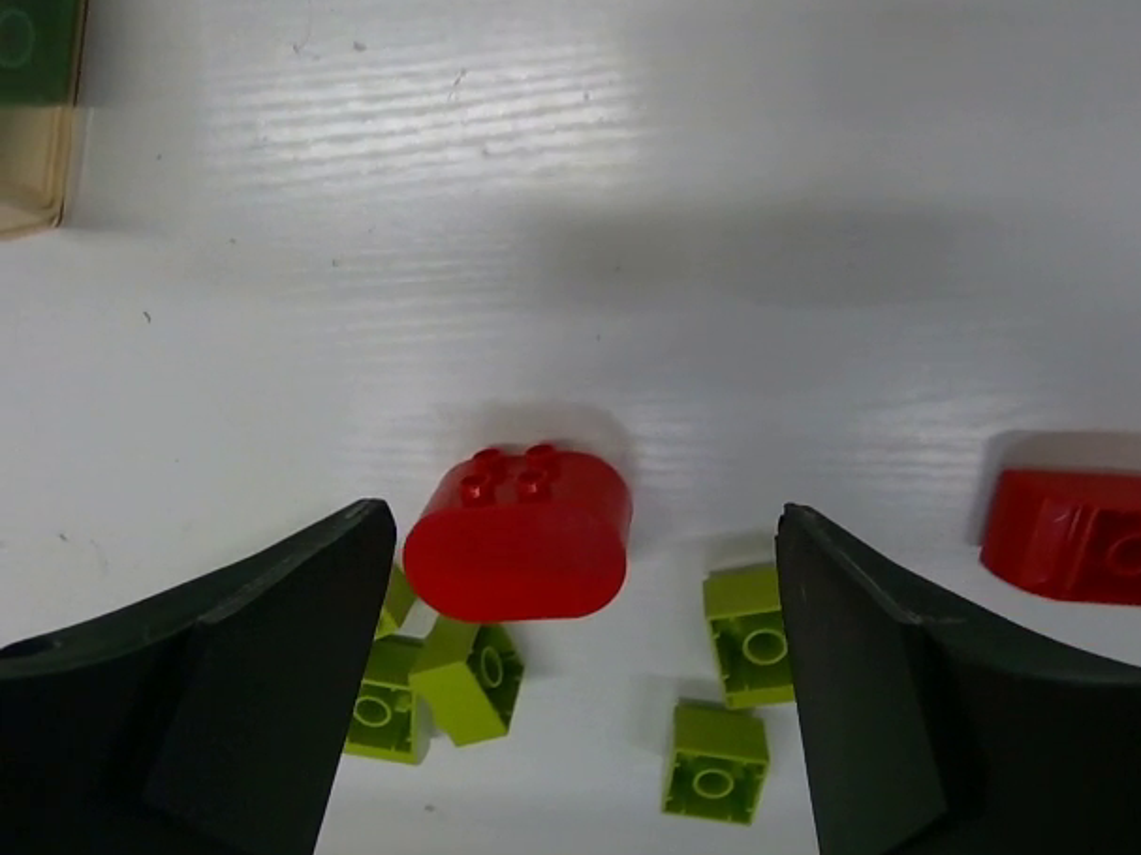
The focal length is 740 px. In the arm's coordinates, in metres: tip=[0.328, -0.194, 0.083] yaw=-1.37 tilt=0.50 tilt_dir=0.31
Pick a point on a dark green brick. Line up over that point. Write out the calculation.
Dark green brick: at (34, 17)
Spot straight below the gripper: (596, 403)
Offset right in the image ≈ -0.130 m
Offset up in the image ≈ 0.098 m
Image right, in the arm's axes = (cos(yaw), sin(yaw)) = (cos(-1.37), sin(-1.37)) = (0.199, -0.980)
Image up, in the arm's axes = (-sin(yaw), cos(yaw)) = (0.980, 0.199)
Move = offset right × image right + offset up × image up = -0.130 × (0.199, -0.980) + 0.098 × (0.980, 0.199) = (0.070, 0.147) m
Goal = tip + move = (0.328, -0.194) + (0.070, 0.147) = (0.398, -0.047) m
Length of the move = √(0.070² + 0.147²) = 0.163 m
Already lined up (within 0.02 m)? 0.163 ≥ 0.02, so no
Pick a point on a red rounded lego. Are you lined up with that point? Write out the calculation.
Red rounded lego: at (519, 534)
Spot straight below the gripper: (596, 403)
Offset right in the image ≈ -0.018 m
Offset up in the image ≈ -0.027 m
Image right, in the arm's axes = (cos(yaw), sin(yaw)) = (cos(-1.37), sin(-1.37)) = (0.199, -0.980)
Image up, in the arm's axes = (-sin(yaw), cos(yaw)) = (0.980, 0.199)
Move = offset right × image right + offset up × image up = -0.018 × (0.199, -0.980) + (-0.027) × (0.980, 0.199) = (-0.030, 0.012) m
Goal = tip + move = (0.328, -0.194) + (-0.030, 0.012) = (0.298, -0.182) m
Length of the move = √((-0.030)² + 0.012²) = 0.032 m
Lined up (within 0.02 m)? 0.032 ≥ 0.02, so no
